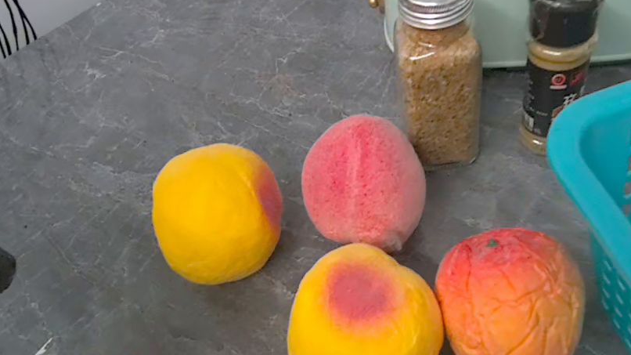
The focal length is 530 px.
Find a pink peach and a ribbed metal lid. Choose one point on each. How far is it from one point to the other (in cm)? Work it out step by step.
Pink peach: at (364, 172), depth ≈ 28.1 cm
Ribbed metal lid: at (437, 2), depth ≈ 28.0 cm
Gap in the image plane ≈ 9.3 cm
Depth gap = 28.1 - 28.0 = 0.1 cm
Total distance = √(gap in the image plane² + depth gap²) = √(9.3² + 0.1²) = 9.3 cm
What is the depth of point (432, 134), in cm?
34.1
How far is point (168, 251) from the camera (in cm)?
29.6
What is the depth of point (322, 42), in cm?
47.3
